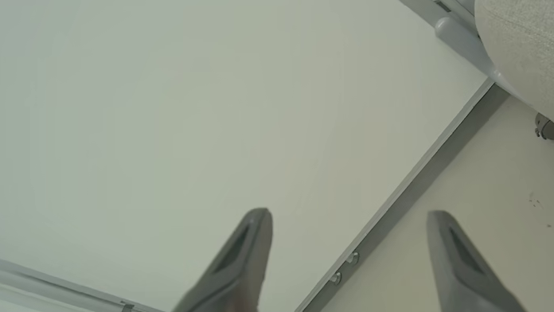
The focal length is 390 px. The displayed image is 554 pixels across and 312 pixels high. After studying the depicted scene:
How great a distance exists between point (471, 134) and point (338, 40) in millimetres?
371

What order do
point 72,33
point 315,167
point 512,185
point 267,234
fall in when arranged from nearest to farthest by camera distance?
point 267,234
point 512,185
point 72,33
point 315,167

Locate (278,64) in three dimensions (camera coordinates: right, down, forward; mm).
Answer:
(4, -172, 759)

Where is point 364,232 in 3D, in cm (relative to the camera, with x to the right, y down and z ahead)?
(21.8, 19.2, 94.0)

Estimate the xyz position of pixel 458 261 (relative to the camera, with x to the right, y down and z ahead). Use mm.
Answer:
(41, 24, 81)

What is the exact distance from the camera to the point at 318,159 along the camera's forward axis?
33.38 inches

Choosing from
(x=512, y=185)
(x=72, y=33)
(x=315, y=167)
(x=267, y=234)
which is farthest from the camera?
(x=315, y=167)

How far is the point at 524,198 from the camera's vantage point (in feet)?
2.015

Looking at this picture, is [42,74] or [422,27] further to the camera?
[42,74]

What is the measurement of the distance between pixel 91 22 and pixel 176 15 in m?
0.145

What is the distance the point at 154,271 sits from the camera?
1006mm

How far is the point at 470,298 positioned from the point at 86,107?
847 millimetres

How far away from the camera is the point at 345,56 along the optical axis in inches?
29.36

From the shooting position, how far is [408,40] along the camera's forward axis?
727mm

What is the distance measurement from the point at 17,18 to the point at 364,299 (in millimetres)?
899

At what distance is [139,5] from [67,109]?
0.827 feet

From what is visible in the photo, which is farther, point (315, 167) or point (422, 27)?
point (315, 167)

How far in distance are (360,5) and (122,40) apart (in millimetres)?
428

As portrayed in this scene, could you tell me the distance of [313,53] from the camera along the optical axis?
746 millimetres

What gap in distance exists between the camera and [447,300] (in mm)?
81

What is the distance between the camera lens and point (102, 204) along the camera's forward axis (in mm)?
913

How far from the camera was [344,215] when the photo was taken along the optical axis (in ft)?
3.008

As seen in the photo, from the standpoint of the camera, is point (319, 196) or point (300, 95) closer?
point (300, 95)
